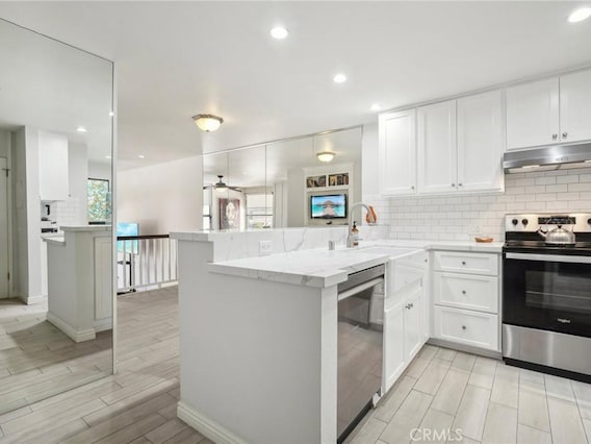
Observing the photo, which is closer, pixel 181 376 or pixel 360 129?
pixel 181 376

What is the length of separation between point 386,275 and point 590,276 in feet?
5.21

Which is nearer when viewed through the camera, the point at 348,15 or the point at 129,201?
the point at 348,15

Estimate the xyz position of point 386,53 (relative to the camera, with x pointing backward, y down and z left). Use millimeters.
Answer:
(-2231, -1264, -686)

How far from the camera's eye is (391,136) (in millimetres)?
3310

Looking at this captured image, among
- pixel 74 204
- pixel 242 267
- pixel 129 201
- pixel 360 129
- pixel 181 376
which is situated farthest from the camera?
pixel 129 201

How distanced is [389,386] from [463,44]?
7.92ft

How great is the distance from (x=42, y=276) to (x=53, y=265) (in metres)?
0.11

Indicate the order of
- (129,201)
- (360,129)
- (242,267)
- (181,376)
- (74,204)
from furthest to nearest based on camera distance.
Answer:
(129,201)
(360,129)
(74,204)
(181,376)
(242,267)

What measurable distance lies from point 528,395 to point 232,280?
216 centimetres

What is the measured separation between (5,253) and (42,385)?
0.95 meters

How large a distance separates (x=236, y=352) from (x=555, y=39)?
2.92 meters

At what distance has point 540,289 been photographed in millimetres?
2335

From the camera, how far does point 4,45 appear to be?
6.40 ft

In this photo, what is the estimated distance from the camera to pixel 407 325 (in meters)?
2.22

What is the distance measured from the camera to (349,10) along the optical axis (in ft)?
5.88

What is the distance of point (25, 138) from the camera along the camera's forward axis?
2109mm

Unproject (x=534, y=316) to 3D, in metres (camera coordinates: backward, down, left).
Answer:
(-2.34, 0.75, -1.90)

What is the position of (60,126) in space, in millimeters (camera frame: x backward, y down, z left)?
(-2307, -729, 1799)

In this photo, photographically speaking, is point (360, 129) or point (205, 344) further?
point (360, 129)

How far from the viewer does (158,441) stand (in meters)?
1.63

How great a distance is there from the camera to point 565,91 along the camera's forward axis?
244 cm

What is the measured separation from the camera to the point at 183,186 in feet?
21.3
